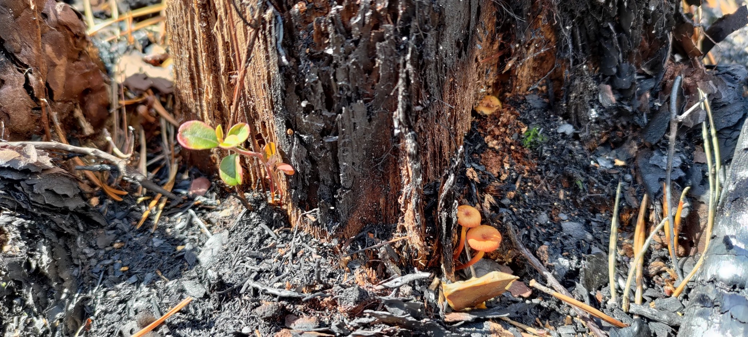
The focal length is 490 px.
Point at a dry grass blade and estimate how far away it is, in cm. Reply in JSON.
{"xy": [710, 215], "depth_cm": 18.0}
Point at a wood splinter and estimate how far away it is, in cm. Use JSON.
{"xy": [578, 304], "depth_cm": 17.3}
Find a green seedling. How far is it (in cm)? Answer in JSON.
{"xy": [232, 145], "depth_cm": 16.0}
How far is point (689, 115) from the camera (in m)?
0.21
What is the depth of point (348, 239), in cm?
17.9
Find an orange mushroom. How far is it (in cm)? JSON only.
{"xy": [466, 222], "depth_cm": 17.3}
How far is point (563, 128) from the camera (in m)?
0.22
